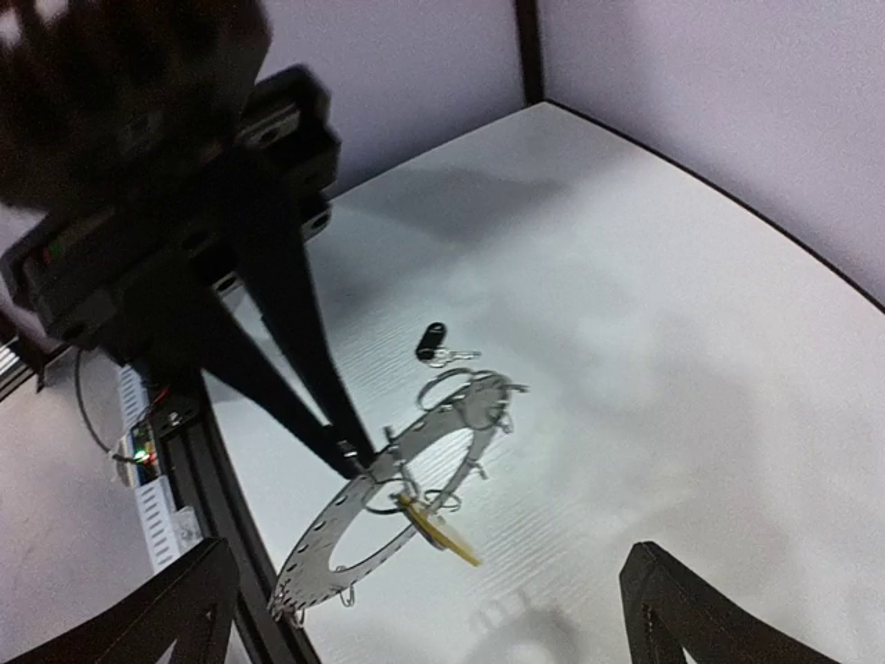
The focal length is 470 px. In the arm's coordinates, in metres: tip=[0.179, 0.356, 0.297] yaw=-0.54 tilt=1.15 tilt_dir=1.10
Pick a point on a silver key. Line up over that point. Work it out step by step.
Silver key: pixel (444, 356)
Going straight down, the gripper lands at: (489, 637)
Offset right in the image ~ -0.031 m
Offset up in the image ~ 0.271 m
Image right, in the arm's axes = (cos(yaw), sin(yaw)) = (cos(-0.54), sin(-0.54)) = (0.858, -0.514)
Image up, in the arm's axes = (-sin(yaw), cos(yaw)) = (0.514, 0.858)
Move = offset right * image right + offset up * image up = -0.031 * (0.858, -0.514) + 0.271 * (0.514, 0.858) = (0.113, 0.248) m
Target = tip + move = (0.179, 0.356) + (0.113, 0.248) = (0.292, 0.604) m
Length of the move = sqrt(0.113**2 + 0.248**2) = 0.273 m
Lined up to begin with (within 0.02 m)? 0.273 >= 0.02, so no
